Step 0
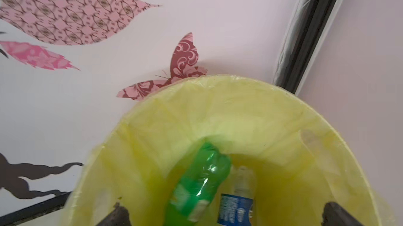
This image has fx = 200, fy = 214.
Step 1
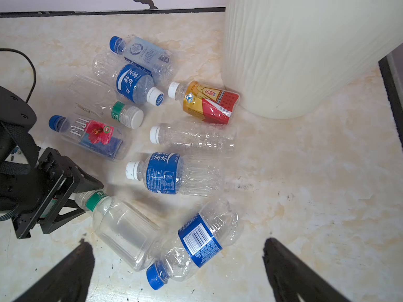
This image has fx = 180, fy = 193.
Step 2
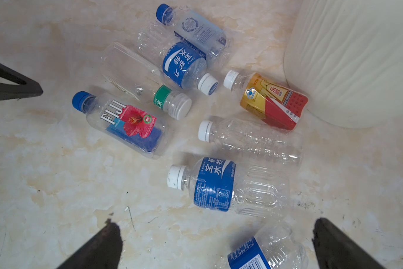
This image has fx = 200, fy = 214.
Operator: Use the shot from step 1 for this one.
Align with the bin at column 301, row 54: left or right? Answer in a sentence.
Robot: Horizontally, the bin at column 301, row 54 is offset from the gripper to the right.
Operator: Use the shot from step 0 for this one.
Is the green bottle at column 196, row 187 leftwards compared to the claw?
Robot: Yes
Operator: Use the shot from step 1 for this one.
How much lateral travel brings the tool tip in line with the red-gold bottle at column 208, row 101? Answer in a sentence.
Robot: Seen from the wrist camera, the red-gold bottle at column 208, row 101 is offset from the fingertips by 5.7 centimeters to the right.
